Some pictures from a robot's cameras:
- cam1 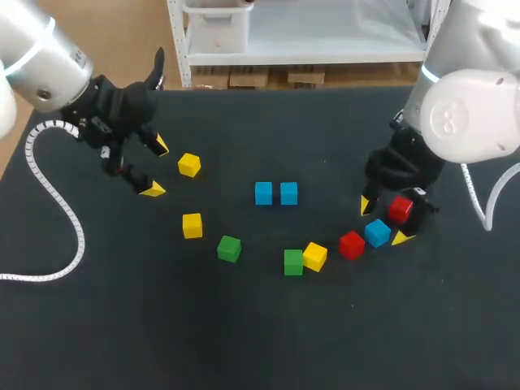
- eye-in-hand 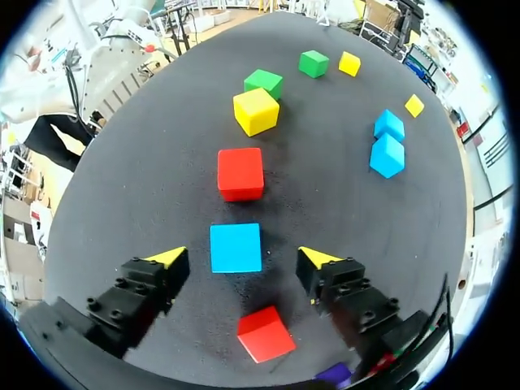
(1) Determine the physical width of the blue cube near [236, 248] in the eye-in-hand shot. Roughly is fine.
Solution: Best guess: 3 cm.
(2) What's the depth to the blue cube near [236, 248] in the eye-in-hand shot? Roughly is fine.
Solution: Roughly 10 cm from the viewpoint.
